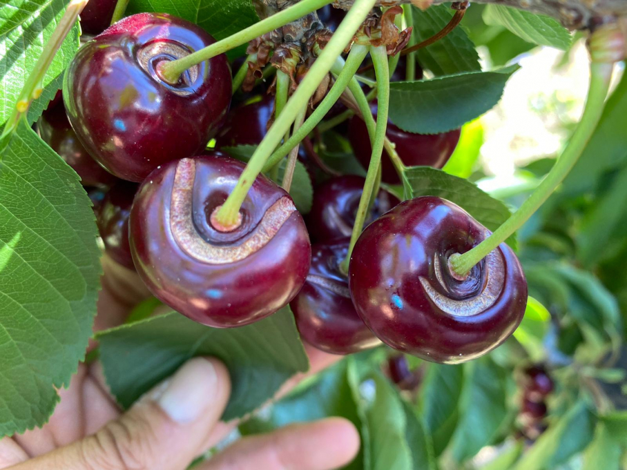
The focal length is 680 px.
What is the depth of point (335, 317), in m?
0.102
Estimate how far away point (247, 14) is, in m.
0.101
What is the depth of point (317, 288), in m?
0.104
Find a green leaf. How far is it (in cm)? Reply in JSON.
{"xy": [189, 340], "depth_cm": 13.5}
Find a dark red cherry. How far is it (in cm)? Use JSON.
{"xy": [429, 286], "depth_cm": 8.6}
